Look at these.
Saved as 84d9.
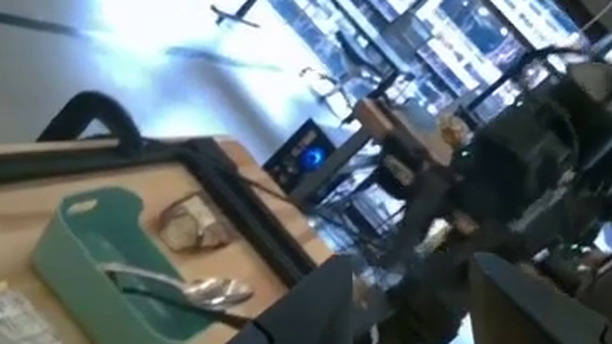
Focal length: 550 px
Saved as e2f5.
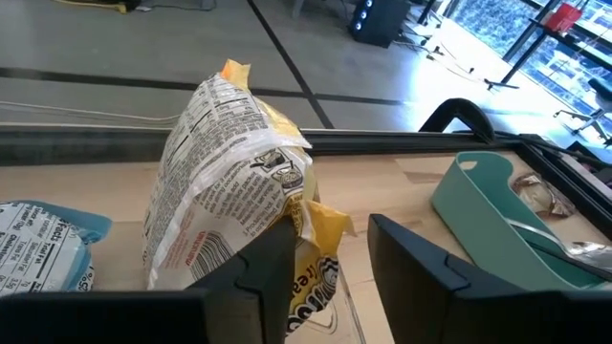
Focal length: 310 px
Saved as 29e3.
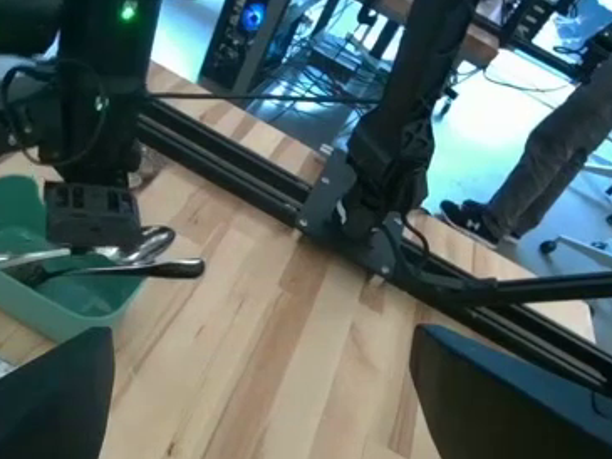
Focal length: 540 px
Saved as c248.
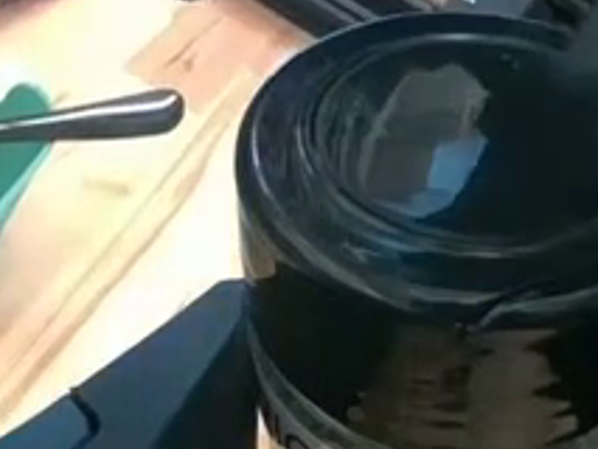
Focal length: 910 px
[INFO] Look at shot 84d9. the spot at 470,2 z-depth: 3.94m
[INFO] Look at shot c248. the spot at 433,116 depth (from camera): 0.09m
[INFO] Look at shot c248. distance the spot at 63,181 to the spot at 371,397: 0.32m
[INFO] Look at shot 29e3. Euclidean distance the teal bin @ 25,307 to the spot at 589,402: 0.39m
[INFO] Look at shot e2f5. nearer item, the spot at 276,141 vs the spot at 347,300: the spot at 276,141
